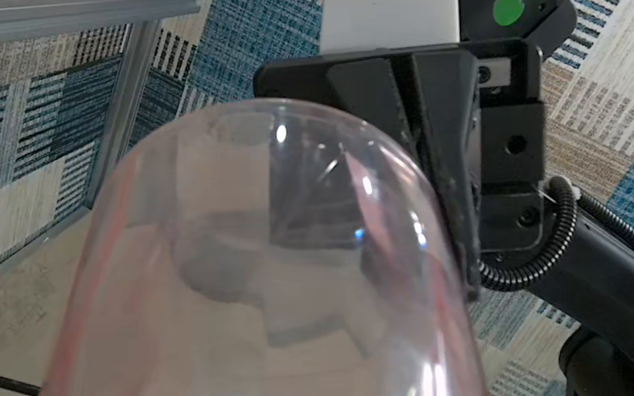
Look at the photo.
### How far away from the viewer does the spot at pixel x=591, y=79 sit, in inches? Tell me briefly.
27.6 inches or so.

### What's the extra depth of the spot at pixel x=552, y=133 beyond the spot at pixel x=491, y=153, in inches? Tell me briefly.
It's 21.3 inches farther away.

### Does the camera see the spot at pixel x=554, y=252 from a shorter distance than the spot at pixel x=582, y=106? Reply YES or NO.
YES

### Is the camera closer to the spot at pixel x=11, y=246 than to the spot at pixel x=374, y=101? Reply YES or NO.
NO

